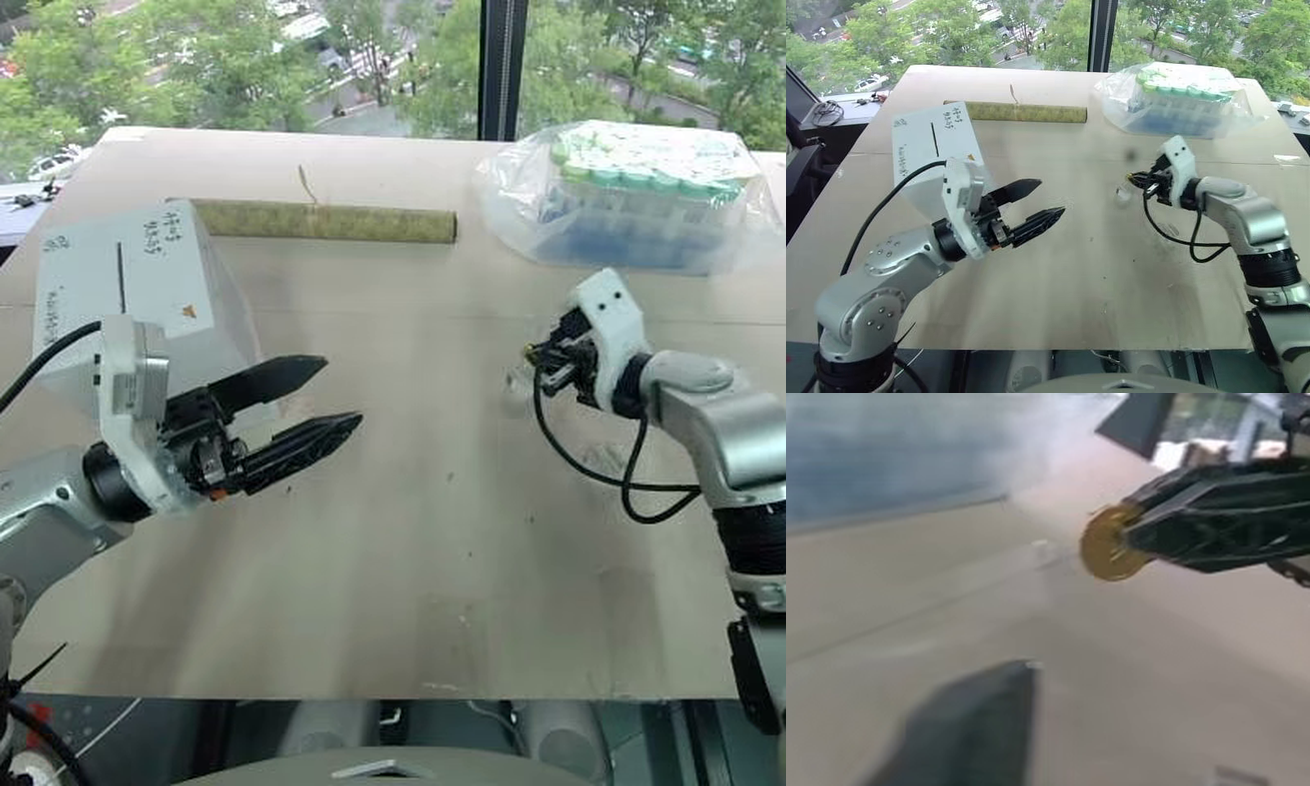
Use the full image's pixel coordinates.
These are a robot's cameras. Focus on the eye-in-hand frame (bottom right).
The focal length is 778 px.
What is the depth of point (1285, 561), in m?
0.279
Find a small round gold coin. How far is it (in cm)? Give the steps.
Pixel: (1110, 543)
Edges: (1102, 508), (1122, 580)
Apparent span = √((1122 - 1102)² + (580 - 508)²) = 75 px
Physical span ≈ 2.7 cm
Distance from the camera = focal length · physical span / apparent span = 778 · 2.7 / 75 = 28.0 cm
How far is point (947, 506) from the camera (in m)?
0.524
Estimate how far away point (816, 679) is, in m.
0.326
